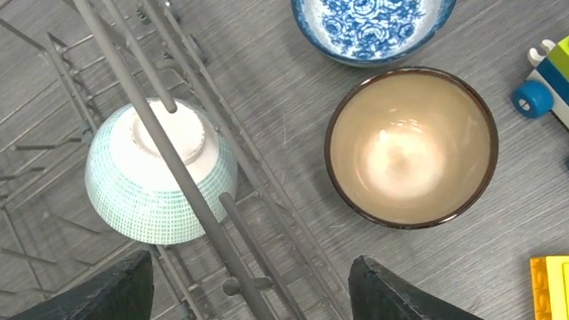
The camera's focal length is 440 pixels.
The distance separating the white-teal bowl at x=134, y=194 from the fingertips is 149 millimeters.
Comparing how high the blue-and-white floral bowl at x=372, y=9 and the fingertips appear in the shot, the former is higher.
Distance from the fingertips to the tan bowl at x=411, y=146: 233 millimeters.
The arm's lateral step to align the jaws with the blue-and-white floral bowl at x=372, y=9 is 98 millimeters right.
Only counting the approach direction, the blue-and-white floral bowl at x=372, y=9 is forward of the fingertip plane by 276 millimeters.
